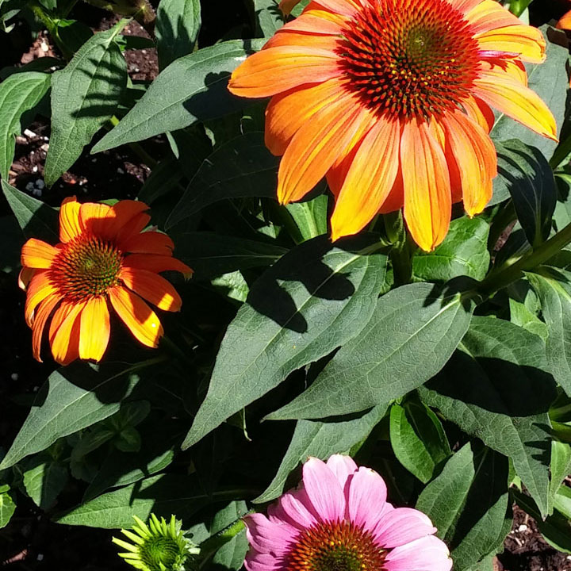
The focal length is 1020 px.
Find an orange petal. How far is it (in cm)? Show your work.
Pixel: (424, 185)
Edges: (416, 119), (432, 249)
Apparent size = sqrt((432 - 416)^2 + (249 - 119)^2) = 131 px
True size ≈ 4.2 cm
Distance from the camera = focal length * true size / apparent size = 1020 * 4.2 / 131 = 32.7 cm
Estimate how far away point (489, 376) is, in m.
0.413
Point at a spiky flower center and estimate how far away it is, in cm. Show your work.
Pixel: (86, 267)
Edges: (55, 282), (120, 252)
Apparent size = sqrt((120 - 55)^2 + (282 - 252)^2) = 72 px
True size ≈ 2.9 cm
Distance from the camera = focal length * true size / apparent size = 1020 * 2.9 / 72 = 41.1 cm
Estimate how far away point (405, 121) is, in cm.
33.8
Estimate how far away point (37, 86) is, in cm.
48.5
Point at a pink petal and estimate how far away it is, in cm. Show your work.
Pixel: (323, 490)
Edges: (309, 458), (337, 520)
Apparent size = sqrt((337 - 309)^2 + (520 - 458)^2) = 68 px
True size ≈ 2.6 cm
Distance from the camera = focal length * true size / apparent size = 1020 * 2.6 / 68 = 39.0 cm
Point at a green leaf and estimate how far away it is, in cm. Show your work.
Pixel: (292, 322)
Edges: (184, 447), (374, 238)
Apparent size = sqrt((374 - 184)^2 + (447 - 238)^2) = 282 px
True size ≈ 10.5 cm
Distance from the camera = focal length * true size / apparent size = 1020 * 10.5 / 282 = 38.0 cm
